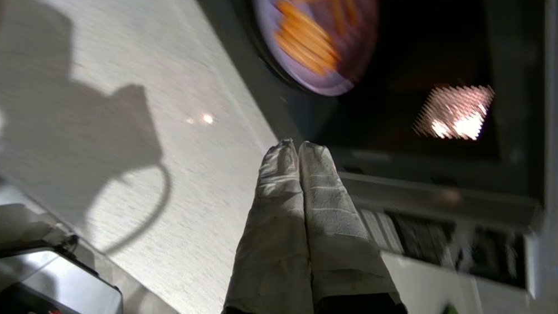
Prompt: Please report the distance between the lens and the spot at pixel (112, 199). (Unit: cm) Digits only.
Response: 31.1

Prompt: So is the spot at pixel (153, 202) further from the camera than 65 centimetres, would you say? Answer yes or no.
Response: no

Prompt: Range to the spot at pixel (221, 201), in cm? Digits only.
Response: 40.1

Prompt: Camera distance of the spot at pixel (411, 211), in cm? Digits only.
Response: 34.6

Prompt: what is distance of the spot at pixel (338, 20) to the camera
(Unit: cm) Digits only.
Response: 39.4

Prompt: What's the range from the camera to the spot at pixel (267, 93), in cm? Digits only.
Response: 42.1

Prompt: Please tell me the depth of the spot at pixel (505, 244) as seen from the camera. (Unit: cm) Digits only.
Response: 30.9

